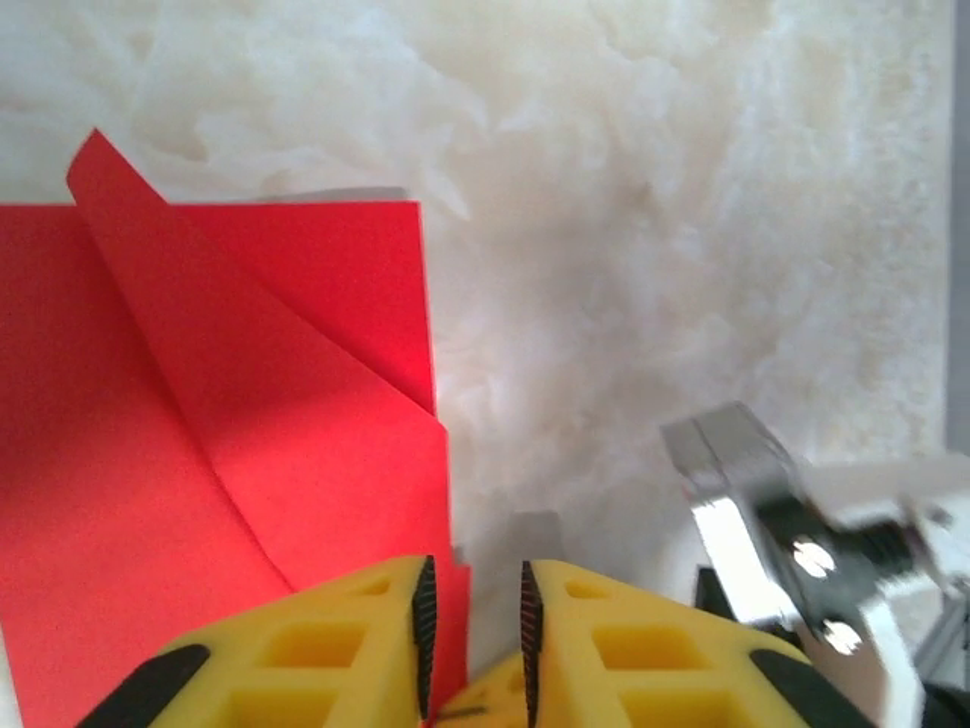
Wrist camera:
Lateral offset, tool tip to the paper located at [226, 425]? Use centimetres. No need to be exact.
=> left by 6
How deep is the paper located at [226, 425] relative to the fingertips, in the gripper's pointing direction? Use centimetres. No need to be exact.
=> 4
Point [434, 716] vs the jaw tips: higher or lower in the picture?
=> lower
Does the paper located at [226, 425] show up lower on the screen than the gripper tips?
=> no
